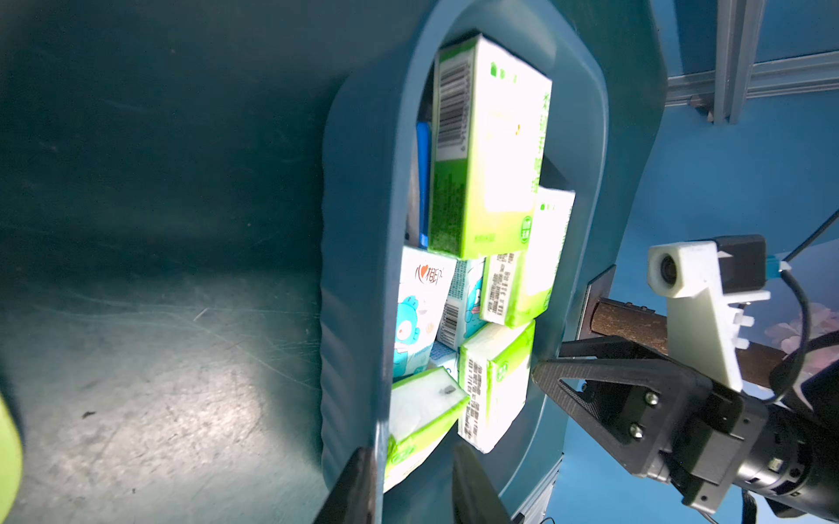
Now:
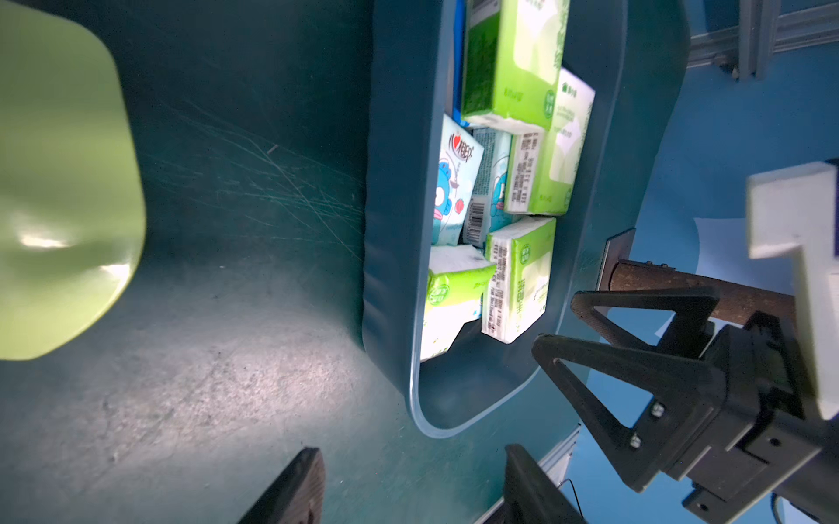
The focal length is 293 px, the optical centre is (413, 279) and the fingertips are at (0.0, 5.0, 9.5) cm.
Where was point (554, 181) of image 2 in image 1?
[532, 295]
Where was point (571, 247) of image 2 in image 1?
[553, 332]
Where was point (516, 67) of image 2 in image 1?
[487, 213]
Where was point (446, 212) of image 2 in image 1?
[414, 340]
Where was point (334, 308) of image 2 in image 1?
[289, 444]
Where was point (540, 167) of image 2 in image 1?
[517, 285]
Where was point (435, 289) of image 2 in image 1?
[398, 453]
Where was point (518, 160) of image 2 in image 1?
[494, 270]
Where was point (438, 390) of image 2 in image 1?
[404, 508]
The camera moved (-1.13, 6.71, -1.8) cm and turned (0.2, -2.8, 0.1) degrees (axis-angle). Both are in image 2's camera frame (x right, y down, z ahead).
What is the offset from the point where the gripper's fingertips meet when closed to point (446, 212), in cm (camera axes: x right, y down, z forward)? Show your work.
In image 1: (414, 340)
Lens distortion: small
Without the rotation = (414, 340) rotated by (-0.2, 2.8, -0.1) degrees = (428, 341)
Parallax in y = 341 - 212 = 129 px
Pixels from centre = 341 - 279 = 62 px
Depth = (focal length * move down - pixels from centre * move ahead) / parallax = (293 * 6.71 - 62 * (-1.8)) / 129 = (1966.03 - (-111.6)) / 129 = 2077.63 / 129 = 16.1 cm
Right of the camera ≈ 1.8 cm
Down from the camera ≈ -3.5 cm
From the fingertips = (right, down, depth) - fingertips = (1.8, -3.5, 16.1) - (0.0, 5.0, 9.5) = (1.8, -8.5, 6.6) cm
Would the fingertips close on that exact spot? no
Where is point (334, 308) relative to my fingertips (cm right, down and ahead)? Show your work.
In image 1: (289, 444)
Lens distortion: small
Without the rotation = (289, 444) rotated by (-0.2, 2.8, -0.1) degrees = (306, 442)
Parallax in y = 442 - 308 = 134 px
Pixels from centre = 442 - 279 = 163 px
Depth = (focal length * move down - pixels from centre * move ahead) / parallax = (293 * 6.71 - 163 * (-1.8)) / 134 = (1966.03 - (-293.4)) / 134 = 2259.43 / 134 = 16.9 cm
Right of the camera = (x - centre x) * depth / focal length = (334 - 413) * 16.9 / 293 = -4.6 cm
Down from the camera = (y - centre y) * depth / focal length = (308 - 279) * 16.9 / 293 = 1.7 cm
From the fingertips = (right, down, depth) - fingertips = (-4.6, 1.7, 16.9) - (0.0, 5.0, 9.5) = (-4.6, -3.3, 7.4) cm
Would the fingertips close on that exact spot? no
